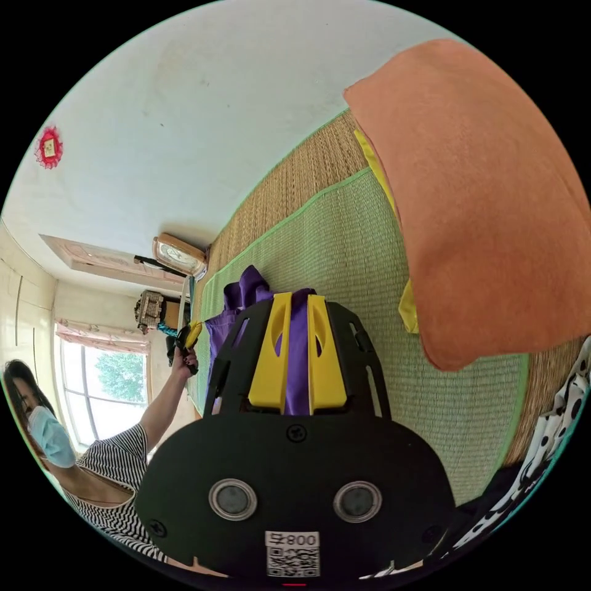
estimated depth of pixel (x=229, y=285) (cm) ... 45.4
pixel (x=343, y=339) or pixel (x=191, y=247) in front ... pixel (x=343, y=339)
sensor-to-pixel (x=331, y=281) distance (cm) ... 22.6
far object pixel (x=341, y=232) vs pixel (x=342, y=393) ... pixel (x=341, y=232)
